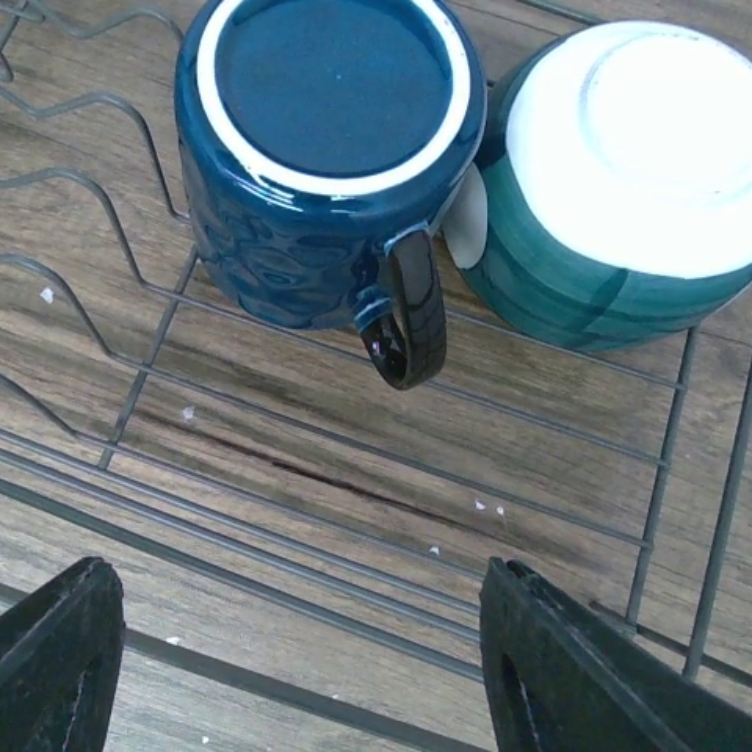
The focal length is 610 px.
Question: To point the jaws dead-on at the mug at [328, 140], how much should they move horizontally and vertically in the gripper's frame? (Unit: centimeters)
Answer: In the gripper's own frame, pointing the fingers straight at the mug at [328, 140] calls for a shift of 0.6 cm right and 6.0 cm up.

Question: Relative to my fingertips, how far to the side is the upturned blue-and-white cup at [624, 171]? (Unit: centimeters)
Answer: Seen from the wrist camera, the upturned blue-and-white cup at [624, 171] is offset from the fingertips by 9.2 cm right.

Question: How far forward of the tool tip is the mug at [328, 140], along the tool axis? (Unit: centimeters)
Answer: The gripper's remaining advance to be level with the mug at [328, 140] is 9.2 cm.

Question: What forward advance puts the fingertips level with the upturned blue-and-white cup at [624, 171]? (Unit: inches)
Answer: In the gripper's forward direction, the gap from the tips to the upturned blue-and-white cup at [624, 171] measures 4.4 in.

